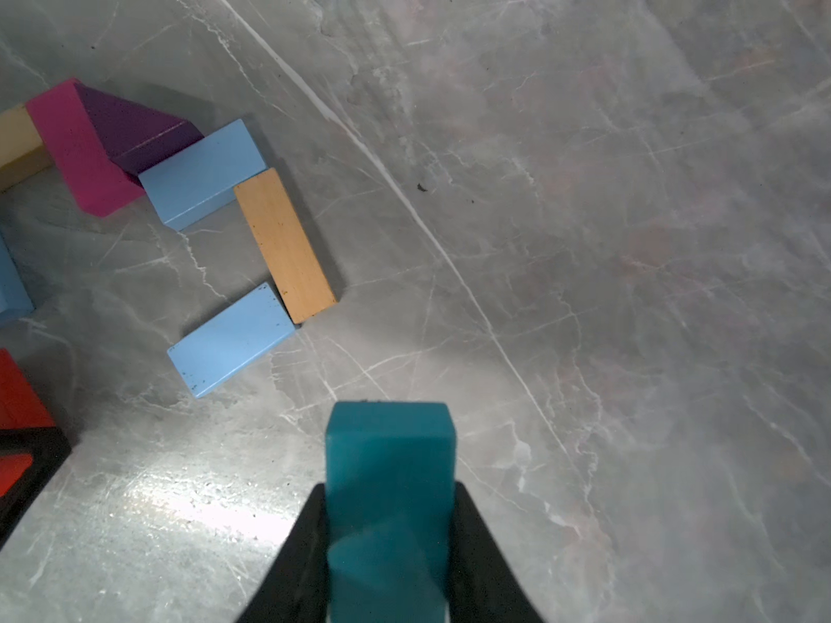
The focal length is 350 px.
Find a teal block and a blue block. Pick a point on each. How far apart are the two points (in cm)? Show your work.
Teal block: at (388, 442), depth ≈ 7.7 cm
Blue block: at (188, 185), depth ≈ 18.4 cm
Gap across the image ≈ 13.3 cm
Depth gap = 18.4 - 7.7 = 10.7 cm
Distance = √(gap across the image² + depth gap²) = √(13.3² + 10.7²) = 17.1 cm
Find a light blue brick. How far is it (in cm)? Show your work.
Pixel: (254, 325)
Edge pixels: (181, 375), (281, 305)
Span in pixels = √((281 - 181)² + (375 - 305)²) = 122 px
Physical span ≈ 6.1 cm
Distance from the camera = focal length · physical span / span in pixels = 350 · 6.1 / 122 = 17.5 cm
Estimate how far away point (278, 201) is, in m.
0.186
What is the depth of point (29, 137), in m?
0.181
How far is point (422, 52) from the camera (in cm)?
20.8
